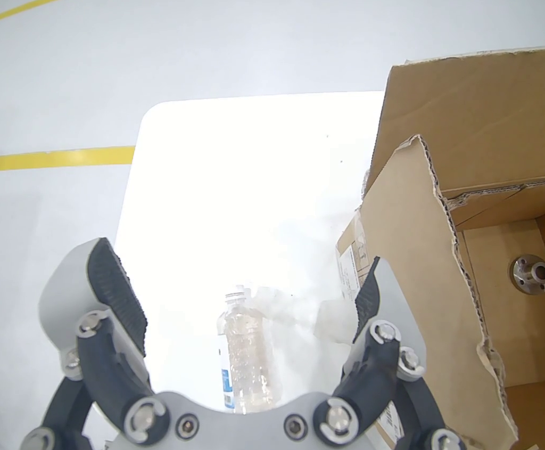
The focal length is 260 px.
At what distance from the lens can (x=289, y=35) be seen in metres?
1.361

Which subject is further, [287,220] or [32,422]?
[32,422]

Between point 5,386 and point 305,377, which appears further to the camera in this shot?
point 5,386

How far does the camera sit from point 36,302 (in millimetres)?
1012

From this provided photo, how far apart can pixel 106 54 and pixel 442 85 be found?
1918mm

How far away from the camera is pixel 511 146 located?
0.218 m

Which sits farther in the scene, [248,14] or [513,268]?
[248,14]

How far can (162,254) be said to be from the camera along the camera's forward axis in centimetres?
41.8

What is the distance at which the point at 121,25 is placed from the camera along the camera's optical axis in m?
1.505

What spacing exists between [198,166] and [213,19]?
4.731 feet

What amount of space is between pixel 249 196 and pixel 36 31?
2.394 meters

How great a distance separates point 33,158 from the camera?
1256mm

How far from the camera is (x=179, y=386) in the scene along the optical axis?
0.352 meters

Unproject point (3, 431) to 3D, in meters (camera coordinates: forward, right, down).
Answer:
(0.839, -1.196, 0.915)

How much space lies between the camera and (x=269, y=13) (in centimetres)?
142.2

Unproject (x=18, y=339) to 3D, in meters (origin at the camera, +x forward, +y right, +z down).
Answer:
(0.962, -1.170, 0.521)

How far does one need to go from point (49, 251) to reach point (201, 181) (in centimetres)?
115.8
